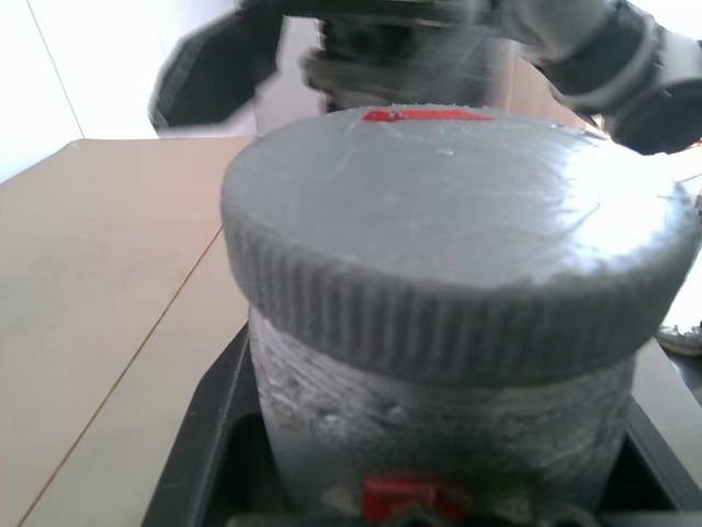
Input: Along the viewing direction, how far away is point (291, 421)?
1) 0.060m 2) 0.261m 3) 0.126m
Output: 1
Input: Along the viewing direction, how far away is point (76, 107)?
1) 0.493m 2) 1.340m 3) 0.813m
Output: 3
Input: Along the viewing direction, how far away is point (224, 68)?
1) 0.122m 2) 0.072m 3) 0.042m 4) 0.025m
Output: 1
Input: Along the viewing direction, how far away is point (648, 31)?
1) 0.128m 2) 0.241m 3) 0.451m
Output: 2
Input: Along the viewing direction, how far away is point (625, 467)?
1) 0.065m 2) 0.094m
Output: 1
